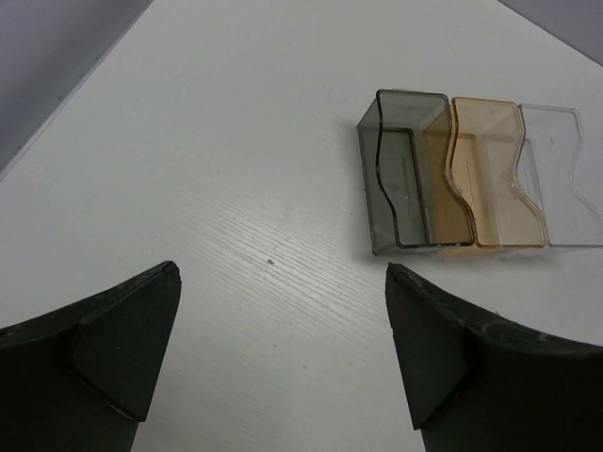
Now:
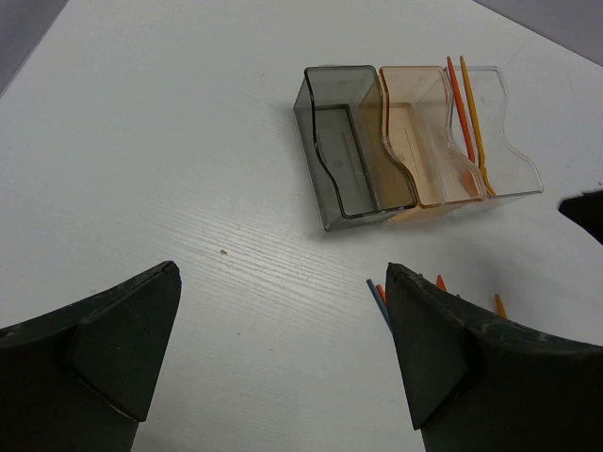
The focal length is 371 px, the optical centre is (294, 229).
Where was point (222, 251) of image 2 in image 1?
[269, 261]
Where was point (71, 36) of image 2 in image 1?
[153, 32]
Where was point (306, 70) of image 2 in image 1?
[379, 91]
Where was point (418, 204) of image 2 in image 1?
[475, 243]
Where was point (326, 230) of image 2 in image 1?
[374, 254]
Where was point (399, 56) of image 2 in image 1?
[469, 85]
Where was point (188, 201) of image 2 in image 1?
[243, 206]
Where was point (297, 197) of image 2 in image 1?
[349, 216]
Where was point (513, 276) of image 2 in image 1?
[561, 329]
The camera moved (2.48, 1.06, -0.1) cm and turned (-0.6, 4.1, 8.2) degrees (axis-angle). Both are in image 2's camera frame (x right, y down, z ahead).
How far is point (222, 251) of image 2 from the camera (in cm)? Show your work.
In image 1: (269, 261)
Lens distortion: small
Corrected for the turn = (269, 261) rotated by (0.6, -4.1, -8.2) degrees = (247, 262)
Shift in x = 247 - 222 = 25 px
Pixels from centre = 247 - 294 = -47 px
Depth = (focal length * move right - pixels from centre * move ahead) / shift = (371 * 2.48 - (-47) * (-0.1)) / 25 = (920.08 - 4.7) / 25 = 915.38 / 25 = 36.6 cm
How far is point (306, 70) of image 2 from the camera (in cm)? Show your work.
In image 1: (379, 91)
Lens distortion: small
Corrected for the turn = (379, 91) rotated by (0.6, -4.1, -8.2) degrees = (331, 79)
Shift in x = 331 - 306 = 25 px
Pixels from centre = 331 - 294 = 37 px
Depth = (focal length * move right - pixels from centre * move ahead) / shift = (371 * 2.48 - 37 * (-0.1)) / 25 = (920.08 - (-3.7)) / 25 = 923.78 / 25 = 37.0 cm
